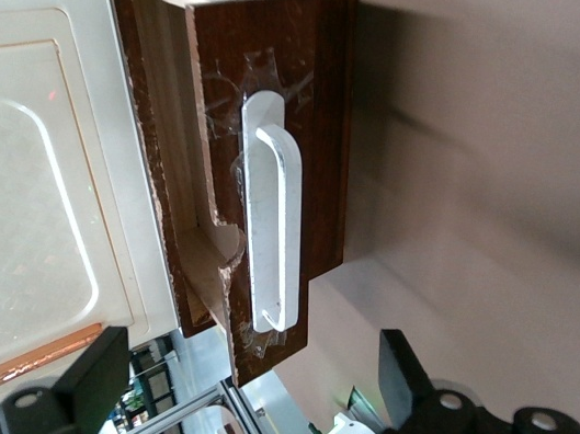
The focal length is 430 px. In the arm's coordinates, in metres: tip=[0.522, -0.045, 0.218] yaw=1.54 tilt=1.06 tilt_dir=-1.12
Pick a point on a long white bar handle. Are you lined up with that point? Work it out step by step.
Long white bar handle: at (282, 226)
Going straight down, the gripper lands at: (568, 151)
Error right in the image: about -0.085 m
Error up in the image: about -0.047 m
Image right, in the arm's axes = (cos(yaw), sin(yaw)) = (cos(1.54), sin(1.54)) = (0.031, 1.000)
Image up, in the arm's axes = (-sin(yaw), cos(yaw)) = (-1.000, 0.031)
Move = error right * image right + error up * image up = -0.085 * (0.031, 1.000) + (-0.047) * (-1.000, 0.031) = (0.044, -0.086) m
Goal = tip + move = (0.522, -0.045) + (0.044, -0.086) = (0.566, -0.131) m
Distance to move = sqrt(0.044^2 + (-0.086)^2) = 0.097 m
Lined up (within 0.02 m)? 0.097 >= 0.02, so no
